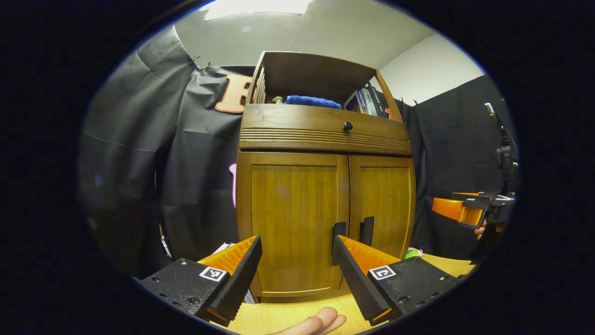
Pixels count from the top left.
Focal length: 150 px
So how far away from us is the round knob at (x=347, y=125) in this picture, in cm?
36.2 cm.
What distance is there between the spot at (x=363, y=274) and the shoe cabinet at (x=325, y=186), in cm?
28.8 cm.
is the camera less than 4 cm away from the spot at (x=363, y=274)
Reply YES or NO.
NO.
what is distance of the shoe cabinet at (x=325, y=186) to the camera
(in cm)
35.3 cm.
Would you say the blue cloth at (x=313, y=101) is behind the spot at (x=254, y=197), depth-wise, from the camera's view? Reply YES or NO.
YES.
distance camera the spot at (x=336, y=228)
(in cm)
31.5 cm.
